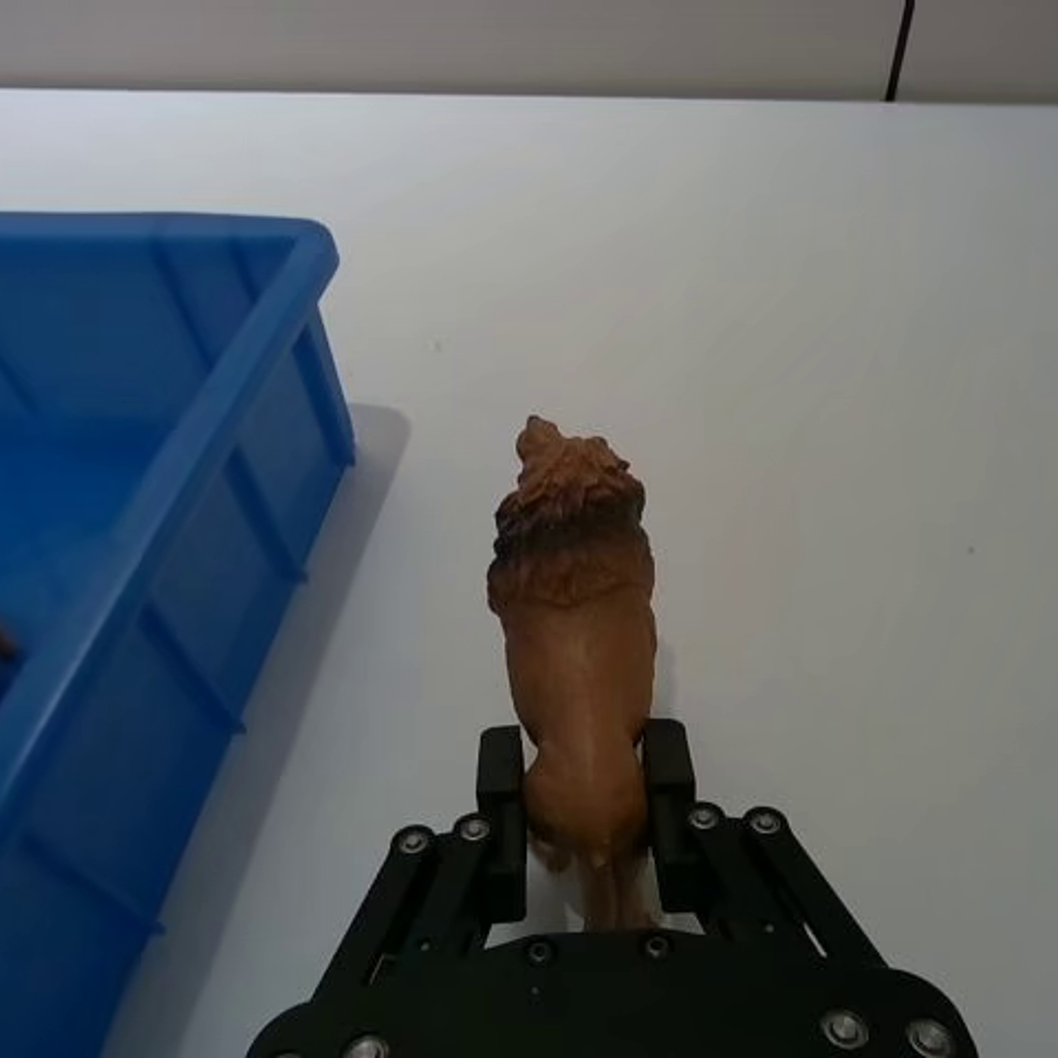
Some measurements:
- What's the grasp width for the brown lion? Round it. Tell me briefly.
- The true width of the brown lion is 3 cm.
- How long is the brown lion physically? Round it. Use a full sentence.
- The overall length of the brown lion works out to 8 cm.
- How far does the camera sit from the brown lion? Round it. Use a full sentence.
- The distance from the camera to the brown lion comes out to 16 cm.
